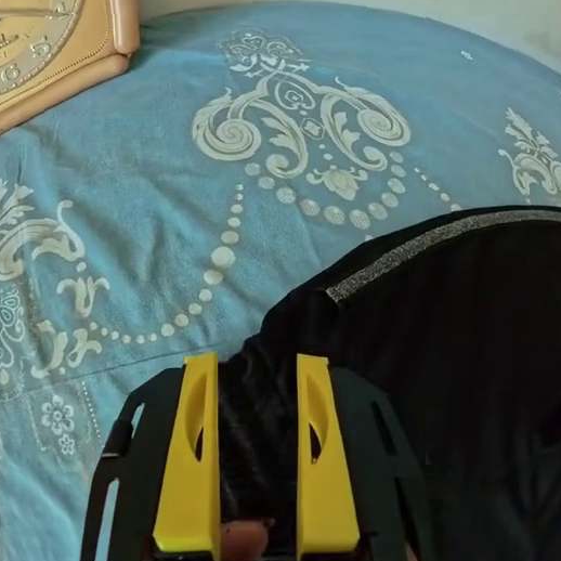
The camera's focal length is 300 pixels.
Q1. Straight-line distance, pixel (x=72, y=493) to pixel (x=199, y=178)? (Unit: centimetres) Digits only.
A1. 32.4

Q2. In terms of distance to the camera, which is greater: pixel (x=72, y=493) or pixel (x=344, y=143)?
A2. pixel (x=344, y=143)

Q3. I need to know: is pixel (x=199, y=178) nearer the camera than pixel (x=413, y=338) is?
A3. No.

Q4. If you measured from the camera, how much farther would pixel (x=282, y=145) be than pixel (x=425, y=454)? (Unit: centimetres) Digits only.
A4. 10.4

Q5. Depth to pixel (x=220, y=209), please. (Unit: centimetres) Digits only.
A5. 28.6

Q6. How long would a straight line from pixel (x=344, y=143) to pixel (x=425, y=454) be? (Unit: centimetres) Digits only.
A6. 31.6

